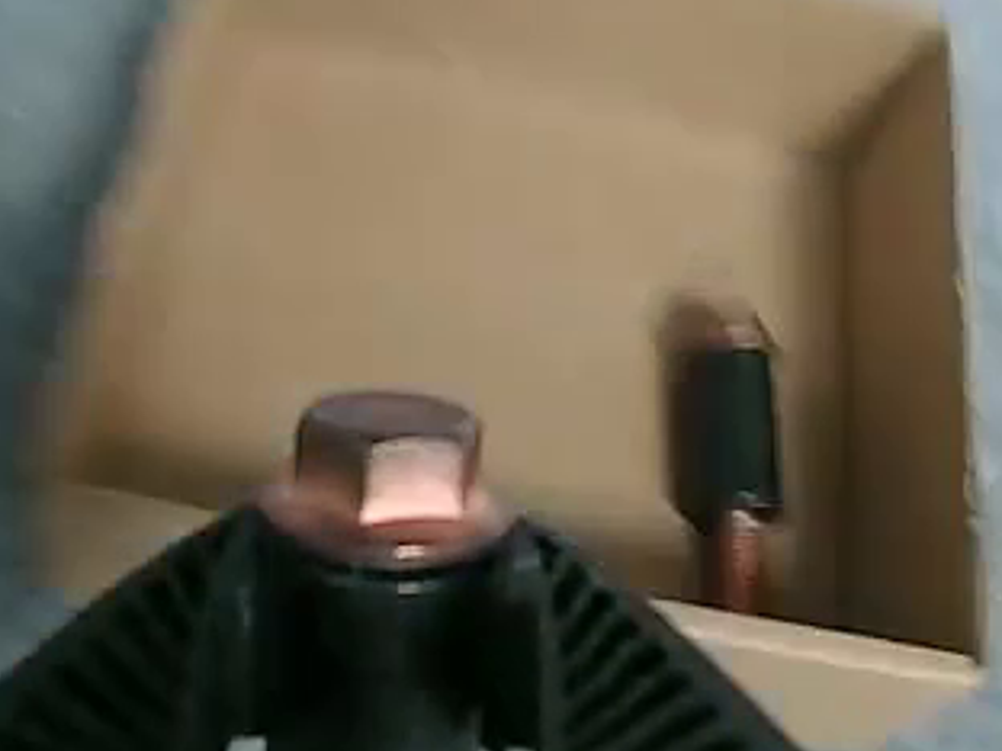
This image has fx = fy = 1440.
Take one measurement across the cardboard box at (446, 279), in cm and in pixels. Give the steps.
Real span ≈ 15.9 cm
Edge pixels: (105, 210), (964, 385)
Span in pixels = √((964 - 105)² + (385 - 210)²) = 877 px
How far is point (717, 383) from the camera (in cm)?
28.7
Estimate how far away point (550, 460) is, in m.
0.289
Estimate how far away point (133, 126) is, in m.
0.315
